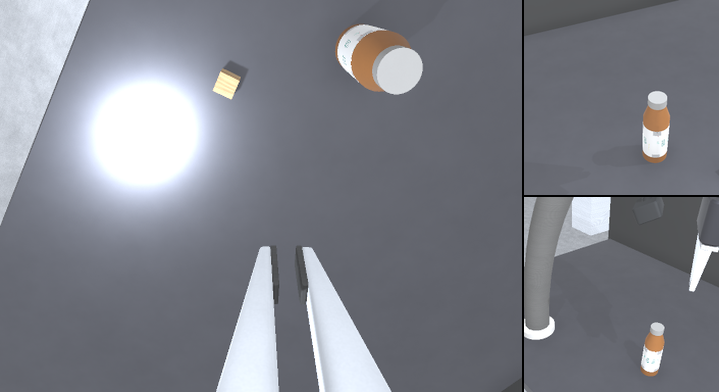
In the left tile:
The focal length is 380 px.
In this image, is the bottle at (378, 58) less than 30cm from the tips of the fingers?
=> yes
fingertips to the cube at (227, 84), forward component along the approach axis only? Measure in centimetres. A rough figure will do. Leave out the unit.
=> 27
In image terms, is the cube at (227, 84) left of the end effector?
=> yes
